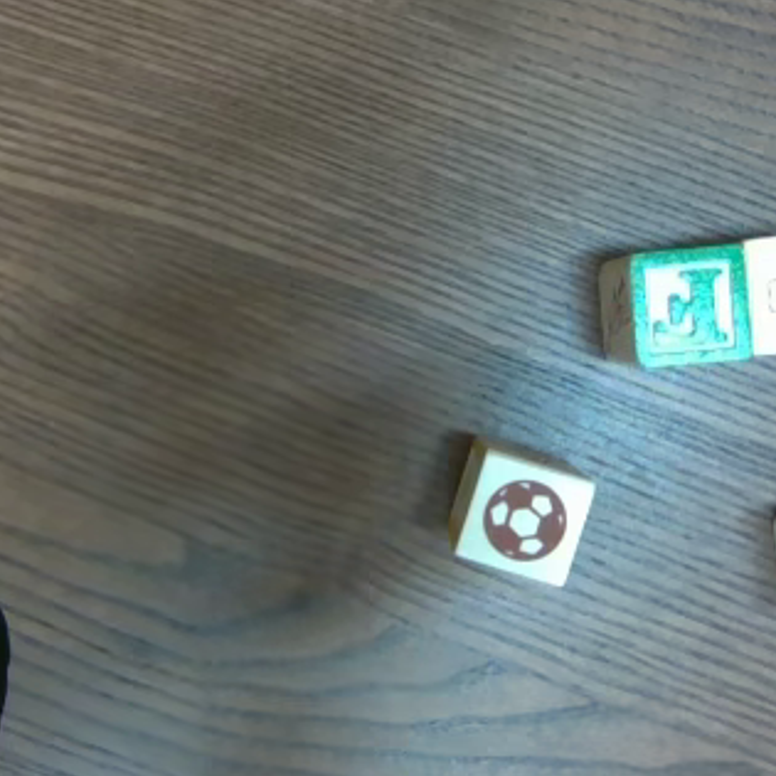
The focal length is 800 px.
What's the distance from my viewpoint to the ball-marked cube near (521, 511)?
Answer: Approx. 8.3in.
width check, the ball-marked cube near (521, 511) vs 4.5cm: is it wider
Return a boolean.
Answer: False
